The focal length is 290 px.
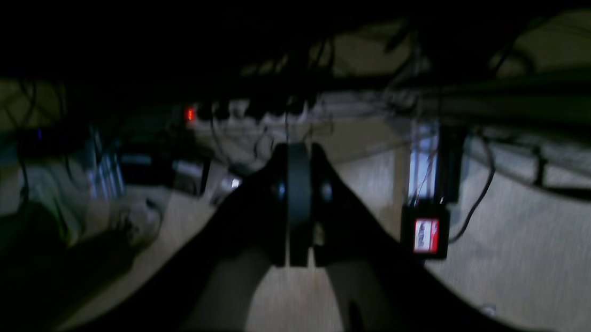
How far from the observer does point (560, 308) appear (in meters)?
0.684

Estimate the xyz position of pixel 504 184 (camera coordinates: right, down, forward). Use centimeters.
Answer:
(47.5, 4.2, 65.6)

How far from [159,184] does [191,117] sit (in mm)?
217

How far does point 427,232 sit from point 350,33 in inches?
17.87

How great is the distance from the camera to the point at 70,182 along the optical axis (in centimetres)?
77.5

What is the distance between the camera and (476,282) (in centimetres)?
70.4

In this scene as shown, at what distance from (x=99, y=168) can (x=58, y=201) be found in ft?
0.730

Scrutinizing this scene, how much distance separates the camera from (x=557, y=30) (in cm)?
58.2

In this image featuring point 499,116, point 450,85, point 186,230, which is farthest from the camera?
point 186,230

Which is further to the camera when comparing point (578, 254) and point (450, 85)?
point (578, 254)

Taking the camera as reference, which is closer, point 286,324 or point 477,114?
point 477,114

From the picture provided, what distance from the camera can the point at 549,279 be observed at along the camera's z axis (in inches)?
26.75

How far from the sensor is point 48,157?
0.615 m

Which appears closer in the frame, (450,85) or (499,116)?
(499,116)

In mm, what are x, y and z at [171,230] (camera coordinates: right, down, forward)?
(-339, 177, 787)

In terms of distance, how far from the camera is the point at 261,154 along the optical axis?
0.698 metres

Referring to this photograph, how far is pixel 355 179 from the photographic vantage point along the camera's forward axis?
0.690m

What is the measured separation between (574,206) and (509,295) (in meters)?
0.256

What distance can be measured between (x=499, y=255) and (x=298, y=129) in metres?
0.571

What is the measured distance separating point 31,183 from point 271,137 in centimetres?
69.5

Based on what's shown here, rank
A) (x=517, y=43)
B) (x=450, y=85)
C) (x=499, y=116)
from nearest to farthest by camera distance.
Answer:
1. (x=499, y=116)
2. (x=450, y=85)
3. (x=517, y=43)

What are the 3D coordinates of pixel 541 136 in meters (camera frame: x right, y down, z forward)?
(0.219, -0.026, 0.257)

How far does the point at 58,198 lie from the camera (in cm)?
79.2
